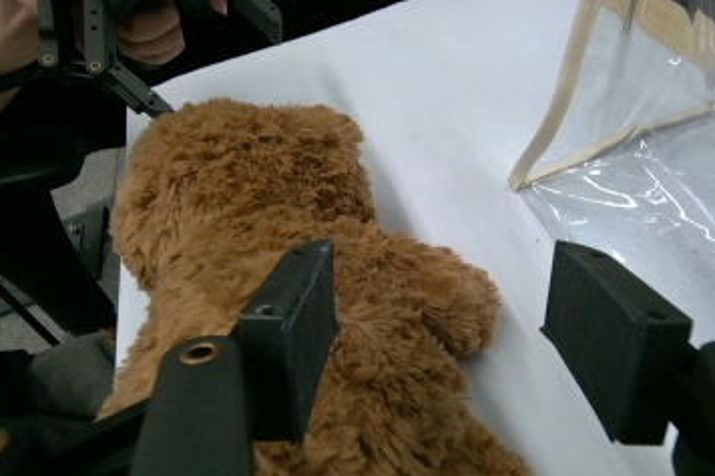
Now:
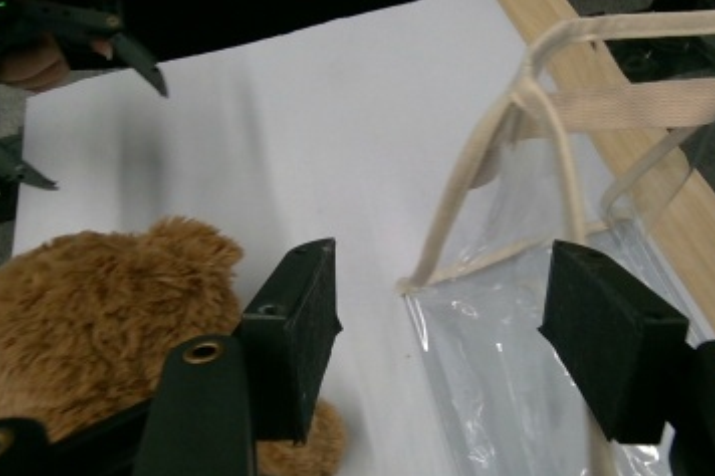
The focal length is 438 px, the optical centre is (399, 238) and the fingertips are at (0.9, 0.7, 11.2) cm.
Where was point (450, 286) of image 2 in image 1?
[561, 176]
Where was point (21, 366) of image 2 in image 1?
[189, 174]
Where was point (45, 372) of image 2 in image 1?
[212, 178]
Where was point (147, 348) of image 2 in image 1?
[300, 173]
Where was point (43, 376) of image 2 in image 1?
[211, 182]
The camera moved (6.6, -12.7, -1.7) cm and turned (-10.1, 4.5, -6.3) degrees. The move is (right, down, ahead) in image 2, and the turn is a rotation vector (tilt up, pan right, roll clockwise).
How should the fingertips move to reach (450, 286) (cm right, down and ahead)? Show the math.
Same point in image 1: (561, 176)
Lens distortion: small
Without the rotation = (561, 176) rotated by (10.1, -4.5, 6.3) degrees = (538, 114)
Shift in y = 114 − 286 = -172 px
Pixels from centre = 114 − 238 = -124 px
Depth = (focal length × move down − pixels from centre × move ahead) ÷ shift = (438 × (-12.7) − (-124) × (-1.7)) ÷ (-172) = (-5562.6 − 210.8) ÷ (-172) = -5773.4 ÷ (-172) = 33.6 cm
Right of the camera = (x − centre x) × depth ÷ focal length = (450 − 399) × 33.6 ÷ 438 = 3.9 cm
Down from the camera = (y − centre y) × depth ÷ focal length = (286 − 238) × 33.6 ÷ 438 = 3.7 cm
From the fingertips = (right, down, depth) − fingertips = (3.9, 3.7, 33.6) − (0.9, 0.7, 11.2) = (3.0, 3.0, 22.4) cm
Between the fingers? no
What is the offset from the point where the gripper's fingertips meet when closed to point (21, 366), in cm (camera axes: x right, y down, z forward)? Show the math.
Same point in image 1: (189, 174)
Lens distortion: small
Without the rotation = (189, 174) rotated by (10.1, -4.5, 6.3) degrees = (147, 60)
Shift in y = 60 − 366 = -306 px
Pixels from centre = 60 − 238 = -178 px
Depth = (focal length × move down − pixels from centre × move ahead) ÷ shift = (438 × (-12.7) − (-178) × (-1.7)) ÷ (-306) = (-5562.6 − 302.6) ÷ (-306) = -5865.2 ÷ (-306) = 19.2 cm
Right of the camera ≈ -16.7 cm
Down from the camera ≈ 5.7 cm
From the fingertips = (right, down, depth) − fingertips = (-16.7, 5.7, 19.2) − (0.9, 0.7, 11.2) = (-17.6, 5.0, 8.0) cm
Between the fingers? no
